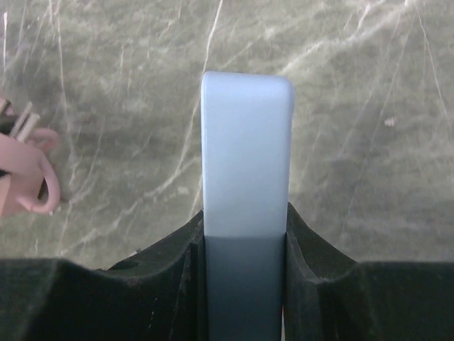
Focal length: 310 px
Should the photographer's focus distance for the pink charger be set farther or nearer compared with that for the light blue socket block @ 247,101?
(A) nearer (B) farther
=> (B)
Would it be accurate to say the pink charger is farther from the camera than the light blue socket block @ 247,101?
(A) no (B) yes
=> (B)
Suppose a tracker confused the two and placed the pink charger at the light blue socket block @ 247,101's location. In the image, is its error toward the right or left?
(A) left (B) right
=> (B)
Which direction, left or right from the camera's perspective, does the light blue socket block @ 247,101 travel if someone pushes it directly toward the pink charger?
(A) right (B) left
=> (B)
